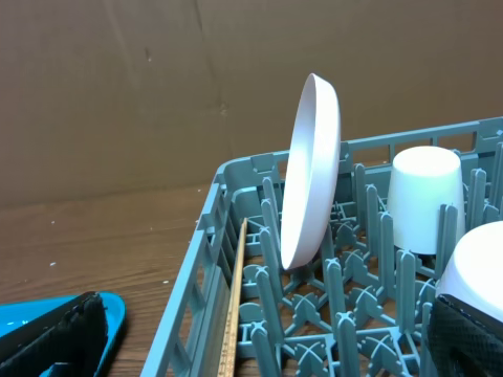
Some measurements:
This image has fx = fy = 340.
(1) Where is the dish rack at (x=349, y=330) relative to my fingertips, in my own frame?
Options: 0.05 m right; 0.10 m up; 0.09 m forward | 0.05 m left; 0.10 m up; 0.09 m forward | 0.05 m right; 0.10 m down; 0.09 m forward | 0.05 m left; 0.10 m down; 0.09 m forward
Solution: 0.05 m right; 0.10 m down; 0.09 m forward
